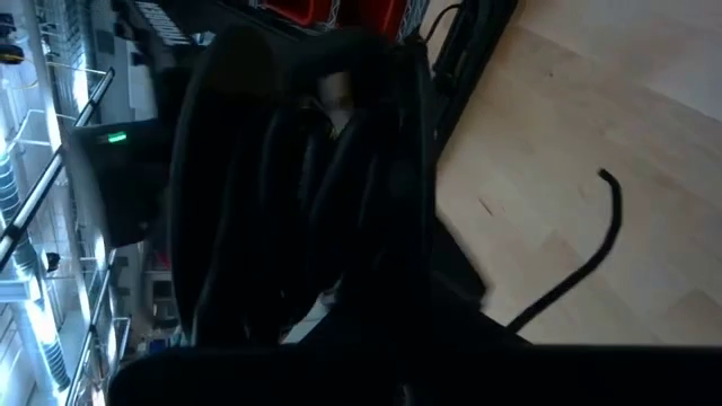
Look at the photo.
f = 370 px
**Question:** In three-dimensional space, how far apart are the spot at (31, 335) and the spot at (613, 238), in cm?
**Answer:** 511.7cm

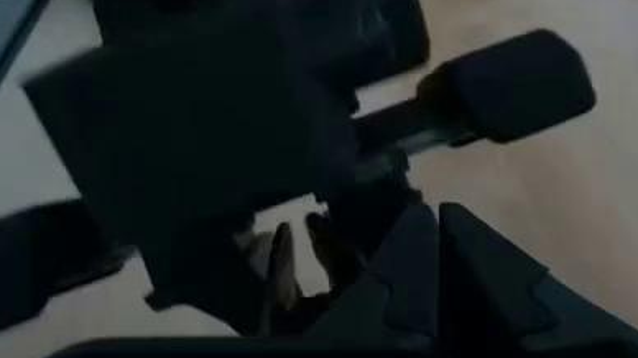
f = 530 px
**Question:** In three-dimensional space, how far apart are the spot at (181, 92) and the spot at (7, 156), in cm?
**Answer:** 32.7cm

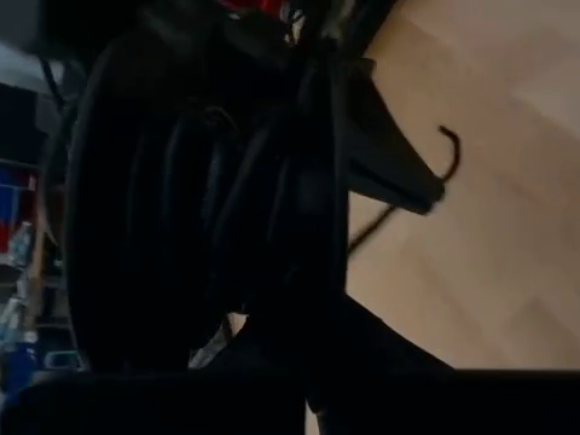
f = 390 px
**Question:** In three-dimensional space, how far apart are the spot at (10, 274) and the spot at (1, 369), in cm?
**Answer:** 99.3cm

